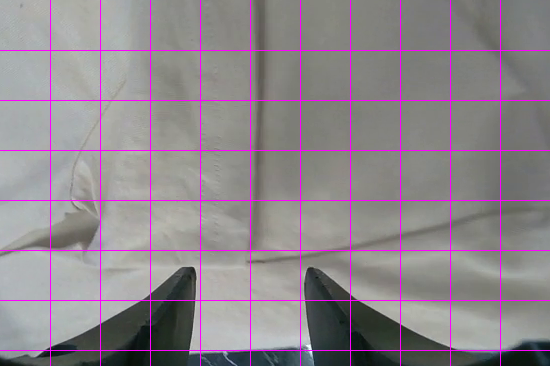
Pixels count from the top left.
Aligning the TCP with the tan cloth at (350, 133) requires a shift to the right.
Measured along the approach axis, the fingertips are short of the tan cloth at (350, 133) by 3.9 cm.
